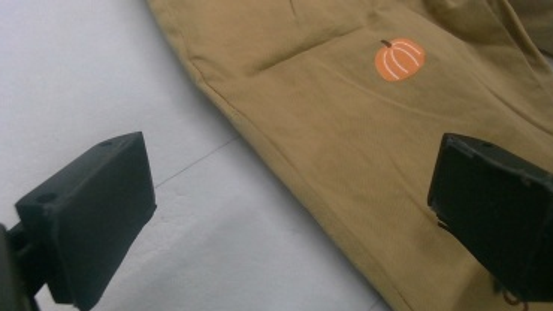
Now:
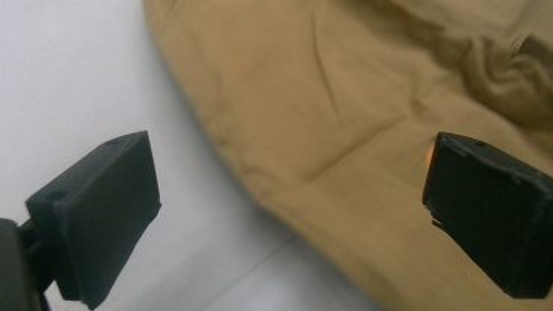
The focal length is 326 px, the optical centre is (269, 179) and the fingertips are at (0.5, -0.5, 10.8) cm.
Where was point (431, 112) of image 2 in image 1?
[384, 22]
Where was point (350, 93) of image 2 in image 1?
[308, 3]
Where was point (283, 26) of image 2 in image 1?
out of view
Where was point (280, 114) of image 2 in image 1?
[238, 15]
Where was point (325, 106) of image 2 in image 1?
[284, 8]
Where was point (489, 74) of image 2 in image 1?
out of view
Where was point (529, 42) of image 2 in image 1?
out of view
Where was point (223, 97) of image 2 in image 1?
out of view
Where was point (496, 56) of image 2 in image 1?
out of view
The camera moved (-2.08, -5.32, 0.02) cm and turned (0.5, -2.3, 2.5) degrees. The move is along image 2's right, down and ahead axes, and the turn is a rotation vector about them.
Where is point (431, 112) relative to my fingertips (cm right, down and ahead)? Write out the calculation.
Same point in image 1: (384, 22)
Lens distortion: small
Corrected for the turn = (384, 22) rotated by (-0.5, 2.3, -2.5) degrees = (391, 18)
Parallax in y = 18 - 112 = -94 px
Pixels from centre = 18 - 179 = -161 px
Depth = (focal length * move down - pixels from centre * move ahead) / parallax = (326 * (-5.32) - (-161) * 0.02) / (-94) = (-1734.32 - (-3.22)) / (-94) = -1731.1 / (-94) = 18.4 cm
Right of the camera = (x - centre x) * depth / focal length = (431 - 269) * 18.4 / 326 = 9.1 cm
Down from the camera = (y - centre y) * depth / focal length = (112 - 179) * 18.4 / 326 = -3.8 cm
Offset = (right, down, depth) - fingertips = (9.1, -3.8, 18.4) - (0.5, -0.5, 10.8) = (8.6, -3.3, 7.6) cm
Between the fingers? no
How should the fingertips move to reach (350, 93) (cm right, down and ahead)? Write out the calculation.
Same point in image 1: (308, 3)
Lens distortion: small
Corrected for the turn = (308, 3) rotated by (-0.5, 2.3, -2.5) degrees = (313, 4)
Parallax in y = 4 - 93 = -89 px
Pixels from centre = 4 - 179 = -175 px
Depth = (focal length * move down - pixels from centre * move ahead) / parallax = (326 * (-5.32) - (-175) * 0.02) / (-89) = (-1734.32 - (-3.5)) / (-89) = -1730.82 / (-89) = 19.4 cm
Right of the camera = (x - centre x) * depth / focal length = (350 - 269) * 19.4 / 326 = 4.8 cm
Down from the camera = (y - centre y) * depth / focal length = (93 - 179) * 19.4 / 326 = -5.1 cm
Offset = (right, down, depth) - fingertips = (4.8, -5.1, 19.4) - (0.5, -0.5, 10.8) = (4.3, -4.6, 8.6) cm
Between the fingers? no
